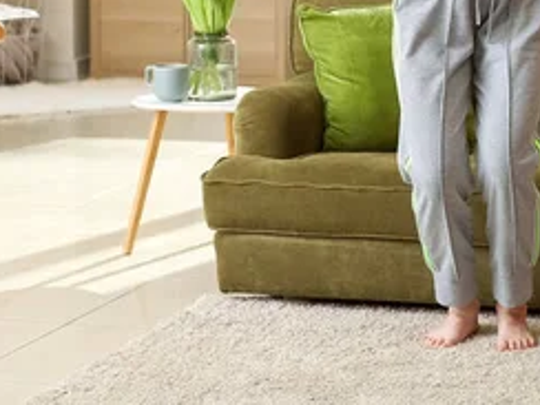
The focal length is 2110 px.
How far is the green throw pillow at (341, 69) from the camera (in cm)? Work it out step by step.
Endpoints: (344, 7), (354, 152)
Actual size ≈ 35.9 cm
Size in the image = √((354 - 344)² + (152 - 7)²) = 145 px
Depth = focal length × actual size / size in the image = 2110 × 35.9 / 145 = 522.4 cm
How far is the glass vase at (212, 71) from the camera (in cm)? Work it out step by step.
Endpoints: (212, 34), (212, 102)
Actual size ≈ 17.7 cm
Size in the image = 102 - 34 = 68 px
Depth = focal length × actual size / size in the image = 2110 × 17.7 / 68 = 549.2 cm
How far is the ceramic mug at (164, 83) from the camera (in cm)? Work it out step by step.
Endpoints: (144, 78), (189, 78)
Actual size ≈ 11.6 cm
Size in the image = 189 - 144 = 45 px
Depth = focal length × actual size / size in the image = 2110 × 11.6 / 45 = 543.9 cm
